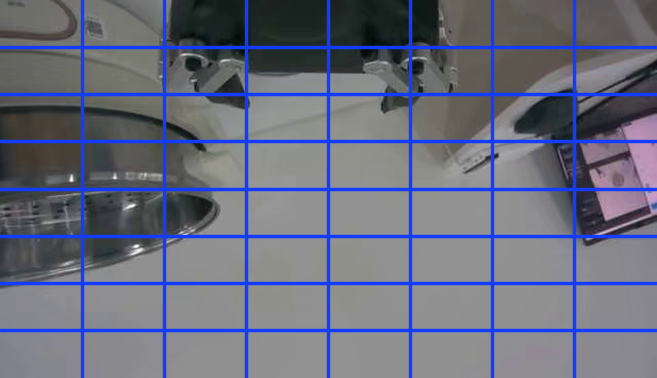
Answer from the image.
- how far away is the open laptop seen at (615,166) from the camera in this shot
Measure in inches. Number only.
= 29.3
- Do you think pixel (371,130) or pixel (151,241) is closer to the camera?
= pixel (151,241)
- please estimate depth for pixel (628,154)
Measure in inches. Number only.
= 29.6
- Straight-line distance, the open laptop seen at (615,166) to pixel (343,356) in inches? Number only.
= 28.4
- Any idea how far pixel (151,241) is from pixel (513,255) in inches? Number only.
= 27.1
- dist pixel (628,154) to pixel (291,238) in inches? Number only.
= 30.4
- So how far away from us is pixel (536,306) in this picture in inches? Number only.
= 27.0
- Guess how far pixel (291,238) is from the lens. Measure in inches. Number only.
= 26.7
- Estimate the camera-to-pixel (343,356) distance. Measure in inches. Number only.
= 24.8
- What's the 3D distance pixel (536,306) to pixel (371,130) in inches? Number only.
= 19.8
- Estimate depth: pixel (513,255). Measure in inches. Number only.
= 28.0
